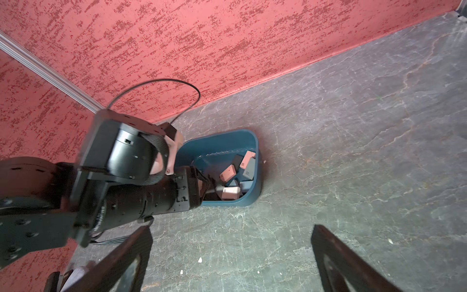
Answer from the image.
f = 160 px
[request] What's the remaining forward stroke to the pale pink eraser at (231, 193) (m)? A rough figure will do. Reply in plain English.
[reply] In the gripper's forward direction, the gap from the tips to the pale pink eraser at (231, 193) measures 0.21 meters.
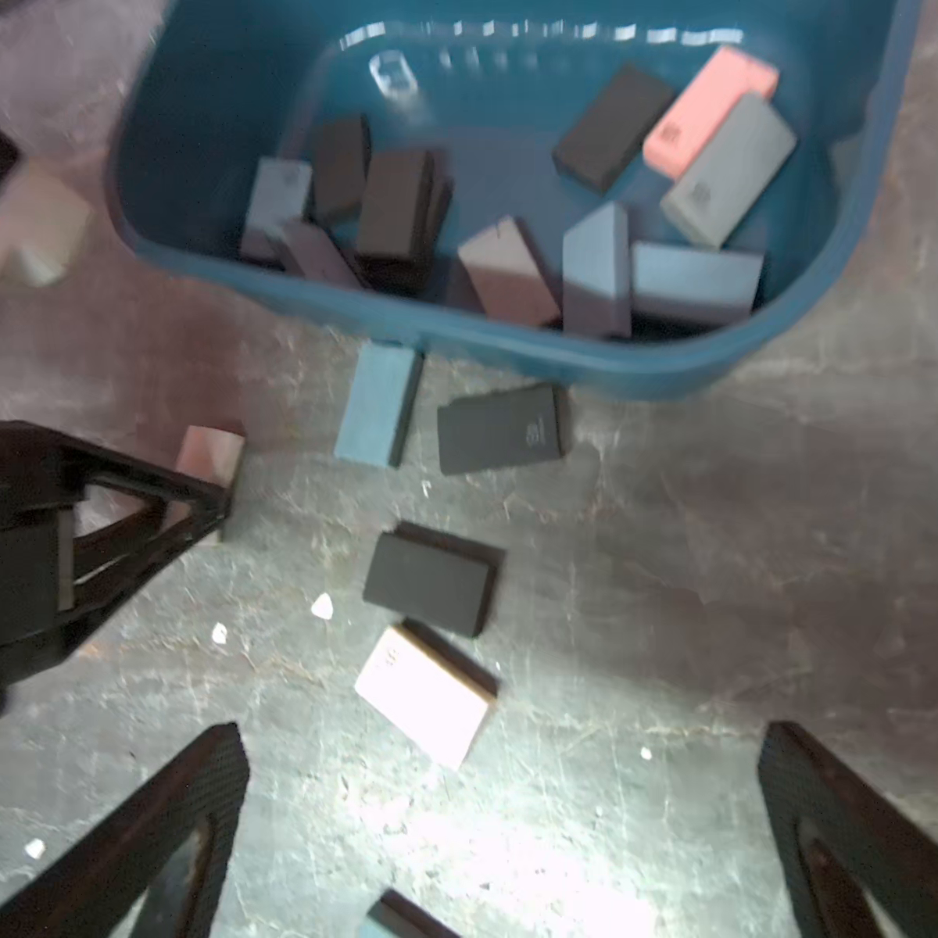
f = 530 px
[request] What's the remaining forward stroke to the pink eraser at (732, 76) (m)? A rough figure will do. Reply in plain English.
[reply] In the gripper's forward direction, the gap from the tips to the pink eraser at (732, 76) measures 0.17 meters.
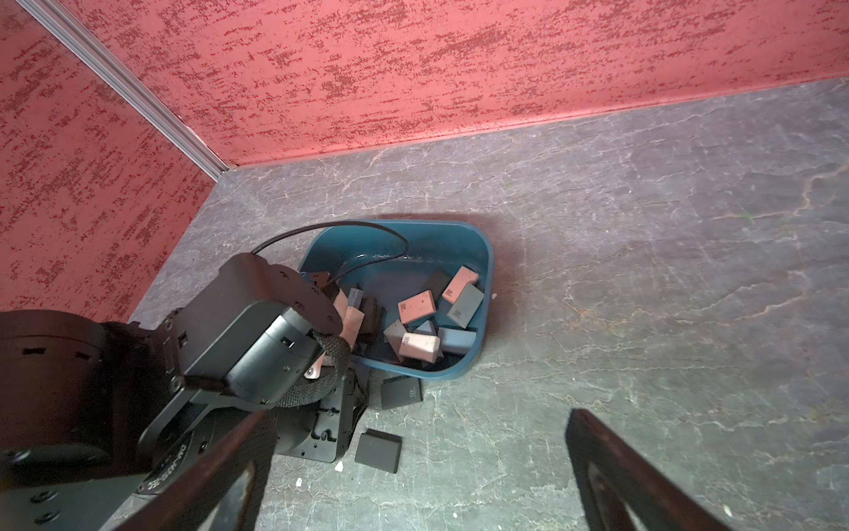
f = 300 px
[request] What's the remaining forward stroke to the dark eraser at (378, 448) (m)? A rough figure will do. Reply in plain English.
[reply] In the gripper's forward direction, the gap from the tips to the dark eraser at (378, 448) measures 0.13 meters.
